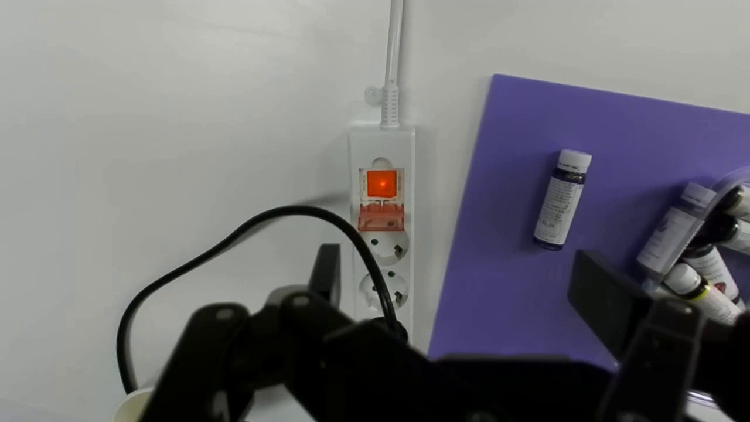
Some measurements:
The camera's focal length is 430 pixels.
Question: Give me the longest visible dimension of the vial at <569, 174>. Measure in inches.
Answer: 3.1 in

